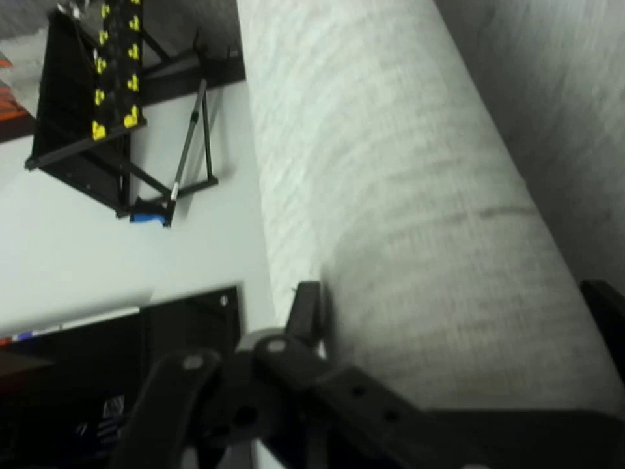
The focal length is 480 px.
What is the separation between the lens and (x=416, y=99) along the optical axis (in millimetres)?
166

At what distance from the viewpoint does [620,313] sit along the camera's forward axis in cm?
12.8

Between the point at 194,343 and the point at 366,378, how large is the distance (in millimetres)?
1087

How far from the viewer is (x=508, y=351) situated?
121mm

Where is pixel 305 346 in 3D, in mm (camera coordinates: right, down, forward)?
(-2, 28, 119)

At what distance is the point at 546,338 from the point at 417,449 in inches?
2.69

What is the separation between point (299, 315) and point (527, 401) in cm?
6.3

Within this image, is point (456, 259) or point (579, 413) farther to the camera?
point (456, 259)

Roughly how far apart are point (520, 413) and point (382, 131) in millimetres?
102

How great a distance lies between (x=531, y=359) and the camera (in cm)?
12.0

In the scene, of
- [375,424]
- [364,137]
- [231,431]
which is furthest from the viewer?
[364,137]

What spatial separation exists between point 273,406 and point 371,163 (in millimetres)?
84

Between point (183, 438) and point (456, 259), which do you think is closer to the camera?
point (183, 438)

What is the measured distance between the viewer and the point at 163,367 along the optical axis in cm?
11.0

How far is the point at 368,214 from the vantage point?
15.3cm

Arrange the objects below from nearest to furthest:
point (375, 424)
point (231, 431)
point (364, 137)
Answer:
1. point (375, 424)
2. point (231, 431)
3. point (364, 137)

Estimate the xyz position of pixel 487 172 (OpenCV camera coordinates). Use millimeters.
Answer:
(57, -20, 153)

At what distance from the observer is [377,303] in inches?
5.45

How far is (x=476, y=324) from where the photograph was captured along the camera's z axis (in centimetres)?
12.5

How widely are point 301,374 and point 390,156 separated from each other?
0.083 meters

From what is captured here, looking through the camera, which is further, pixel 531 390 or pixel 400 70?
pixel 400 70

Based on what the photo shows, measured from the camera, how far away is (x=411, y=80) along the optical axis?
171mm

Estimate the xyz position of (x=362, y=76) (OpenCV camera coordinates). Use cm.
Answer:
(1.8, -5.8, 17.5)
